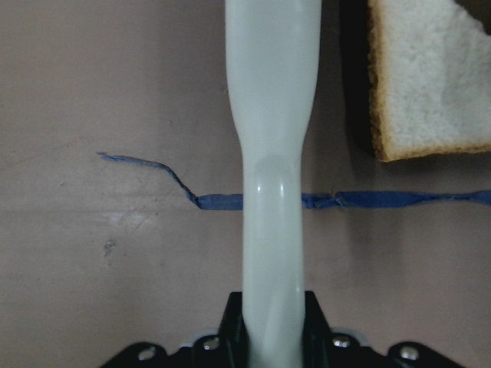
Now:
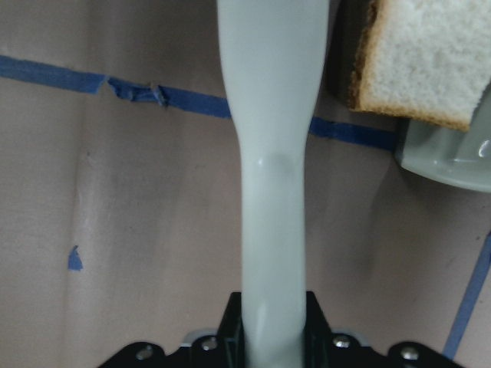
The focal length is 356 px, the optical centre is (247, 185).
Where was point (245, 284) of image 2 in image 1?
moved
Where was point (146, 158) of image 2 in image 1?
[333, 254]
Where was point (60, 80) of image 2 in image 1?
hidden
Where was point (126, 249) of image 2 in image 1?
hidden
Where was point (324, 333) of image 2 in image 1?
on the gripper
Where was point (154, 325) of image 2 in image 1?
out of view
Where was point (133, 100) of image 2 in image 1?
[315, 207]
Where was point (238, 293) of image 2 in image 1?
on the gripper
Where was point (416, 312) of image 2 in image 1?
out of view
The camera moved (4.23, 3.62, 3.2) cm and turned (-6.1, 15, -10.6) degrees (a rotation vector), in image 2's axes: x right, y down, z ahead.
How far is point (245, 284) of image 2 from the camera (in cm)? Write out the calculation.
Match in image 1: it moved, so can't triangulate
Depth ~ 14.0 cm
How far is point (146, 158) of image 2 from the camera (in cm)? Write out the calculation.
Match in image 1: (333, 254)
Lens distortion: small
Corrected for the turn = (333, 254) rotated by (6.1, -15, 10.6) degrees = (228, 220)
Parallax in x = 228 - 146 = 82 px
Pixels from centre = 228 - 247 = -19 px
Depth = (focal length * move right - pixels from centre * move ahead) / parallax = (356 * 4.23 - (-19) * 3.2) / 82 = (1505.88 - (-60.8)) / 82 = 1566.68 / 82 = 19.1 cm
